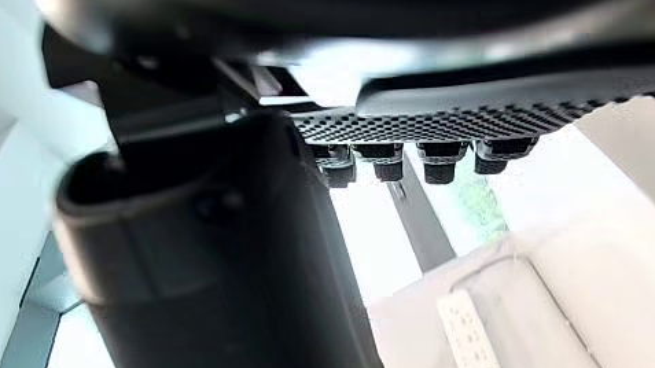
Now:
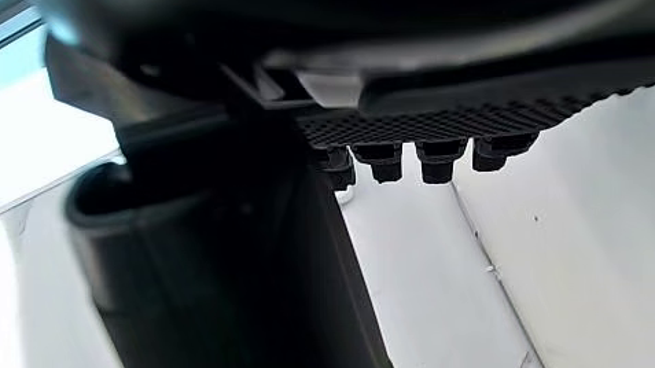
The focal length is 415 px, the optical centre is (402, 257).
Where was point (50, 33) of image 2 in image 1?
on the gripper
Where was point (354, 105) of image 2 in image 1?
on the gripper
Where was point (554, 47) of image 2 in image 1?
on the gripper
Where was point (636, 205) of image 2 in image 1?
out of view
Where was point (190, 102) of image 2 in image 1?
on the gripper
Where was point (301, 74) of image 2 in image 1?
on the gripper
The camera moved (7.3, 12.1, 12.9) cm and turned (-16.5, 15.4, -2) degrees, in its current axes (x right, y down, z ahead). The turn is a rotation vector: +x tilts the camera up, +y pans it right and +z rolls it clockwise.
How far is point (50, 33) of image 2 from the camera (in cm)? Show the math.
Match in image 1: it moves with the camera, so can't triangulate
Depth by eye: about 4.9 cm
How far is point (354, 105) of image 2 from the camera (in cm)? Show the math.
Match in image 1: it moves with the camera, so can't triangulate
Depth by eye: about 5.8 cm
